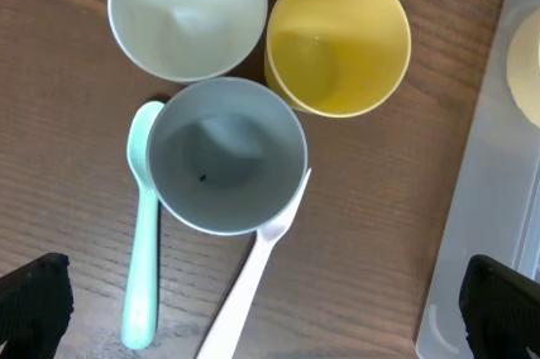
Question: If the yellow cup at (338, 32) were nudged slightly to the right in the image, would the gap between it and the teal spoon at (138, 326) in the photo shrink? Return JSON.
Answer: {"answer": "no"}

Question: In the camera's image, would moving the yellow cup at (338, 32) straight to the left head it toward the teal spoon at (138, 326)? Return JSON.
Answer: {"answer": "yes"}

